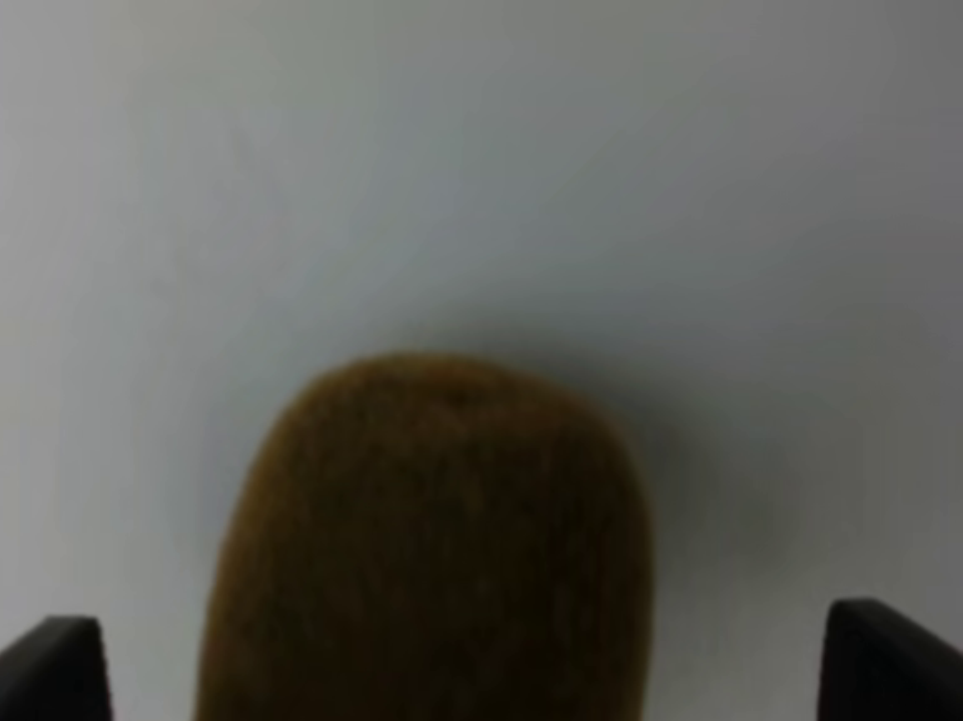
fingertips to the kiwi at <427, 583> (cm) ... 1.1
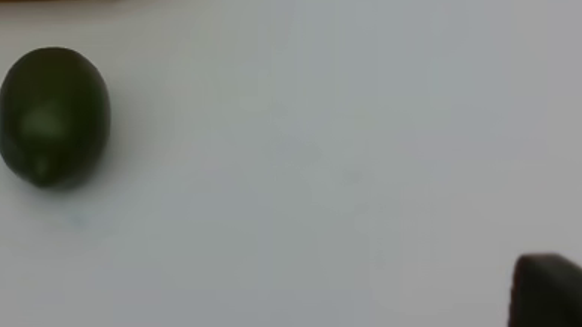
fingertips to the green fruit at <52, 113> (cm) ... 30.1
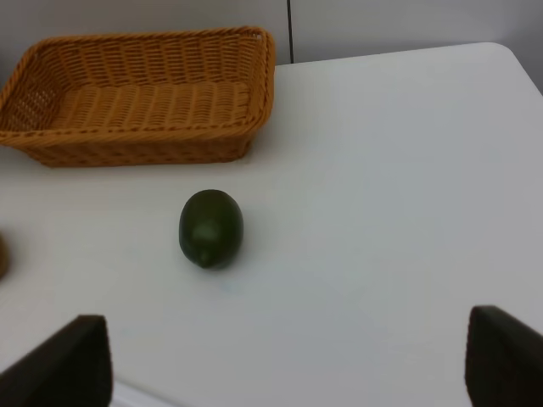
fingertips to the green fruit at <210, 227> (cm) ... 30.1
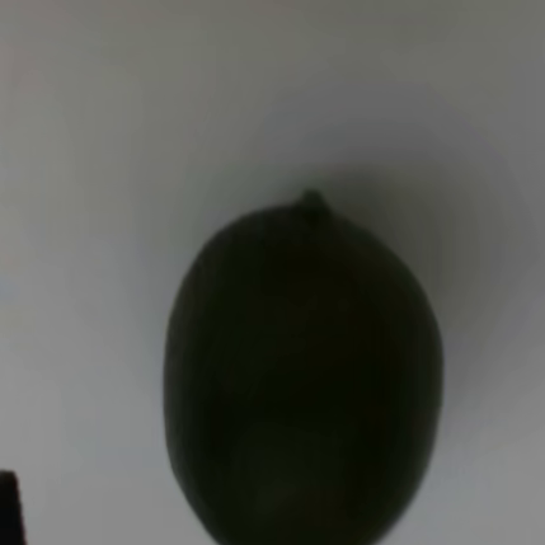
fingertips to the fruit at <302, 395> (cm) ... 2.8
